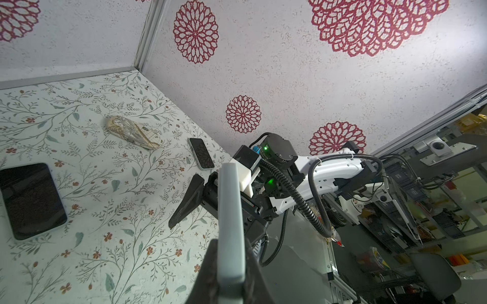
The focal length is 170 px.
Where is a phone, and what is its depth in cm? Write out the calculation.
Position in the image: (200, 151)
Edge pixels: (193, 138), (208, 169)
Span in pixels = sqrt((208 - 193)^2 + (169 - 138)^2) = 34 px
Real span: about 14.1 cm
Depth = focal length * real span / span in pixels = 170 * 14.1 / 34 = 70.5 cm
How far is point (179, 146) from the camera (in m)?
0.65
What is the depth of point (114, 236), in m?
0.38
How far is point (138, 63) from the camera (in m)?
0.80
